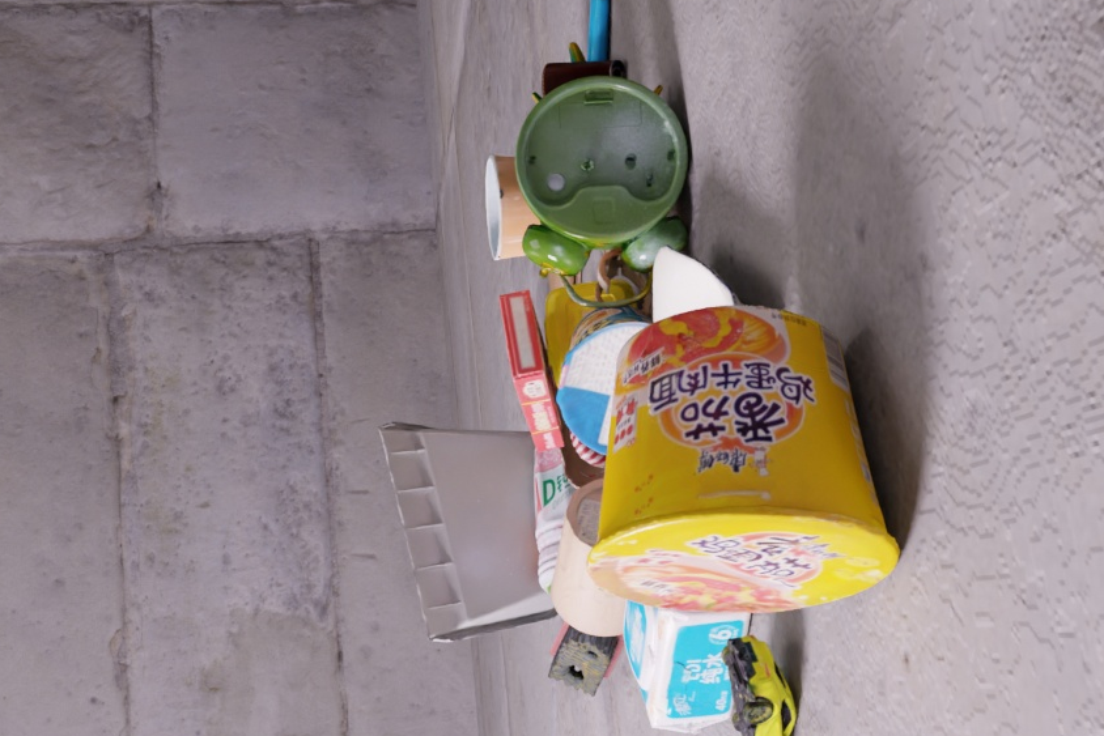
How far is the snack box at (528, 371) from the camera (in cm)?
96.6
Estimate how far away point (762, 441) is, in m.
0.506
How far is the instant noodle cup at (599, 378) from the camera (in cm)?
86.3
